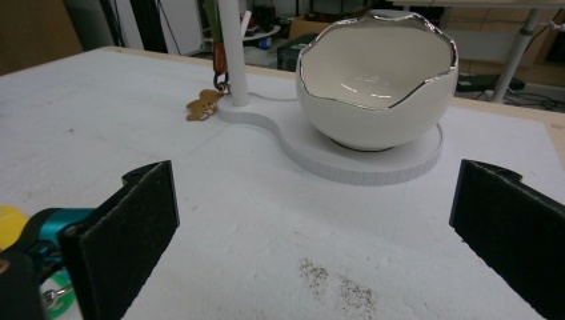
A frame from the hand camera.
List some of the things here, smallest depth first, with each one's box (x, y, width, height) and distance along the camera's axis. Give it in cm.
- white stand: [219, 97, 225, 88], 28.9 cm
- white ceramic bowl: [296, 11, 162, 140], 29.8 cm
- white stand: [219, 0, 30, 107], 33.6 cm
- brown keychain: [187, 43, 42, 78], 36.1 cm

